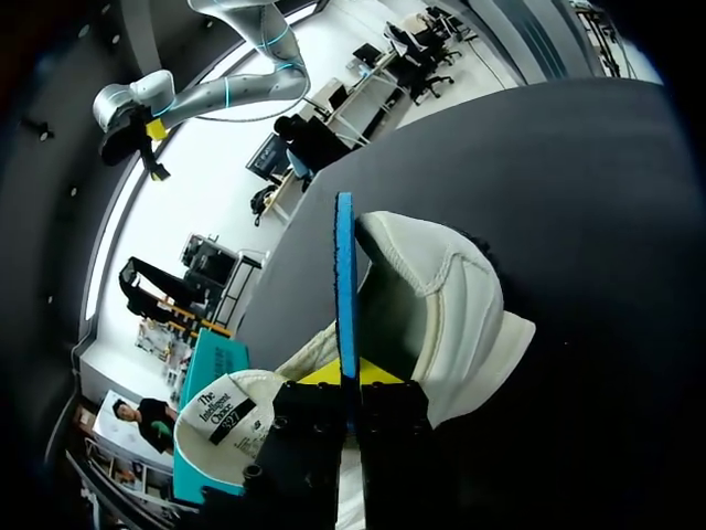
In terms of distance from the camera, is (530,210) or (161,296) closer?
(530,210)

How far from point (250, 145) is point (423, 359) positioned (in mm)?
3234

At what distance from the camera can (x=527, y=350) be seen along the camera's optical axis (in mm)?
112

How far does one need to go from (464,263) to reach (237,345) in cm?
63.3

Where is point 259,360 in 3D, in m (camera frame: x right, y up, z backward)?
(-0.200, -0.197, -0.457)

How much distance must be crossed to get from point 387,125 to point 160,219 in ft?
10.999

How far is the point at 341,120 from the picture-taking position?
2.668 m

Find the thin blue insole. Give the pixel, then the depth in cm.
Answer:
(344, 277), 9.1 cm

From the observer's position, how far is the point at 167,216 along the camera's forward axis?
2.171 meters

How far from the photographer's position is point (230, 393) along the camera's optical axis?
105 mm

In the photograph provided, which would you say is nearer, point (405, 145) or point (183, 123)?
point (405, 145)

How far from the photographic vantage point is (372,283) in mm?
133

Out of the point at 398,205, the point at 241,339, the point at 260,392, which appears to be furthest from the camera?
the point at 241,339

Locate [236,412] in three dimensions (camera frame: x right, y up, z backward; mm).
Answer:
(-64, -79, -100)

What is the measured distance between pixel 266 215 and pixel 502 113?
2.942 m

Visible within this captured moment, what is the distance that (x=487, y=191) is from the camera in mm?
195

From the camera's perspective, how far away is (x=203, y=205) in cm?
239.4

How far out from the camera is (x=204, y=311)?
7.261 feet
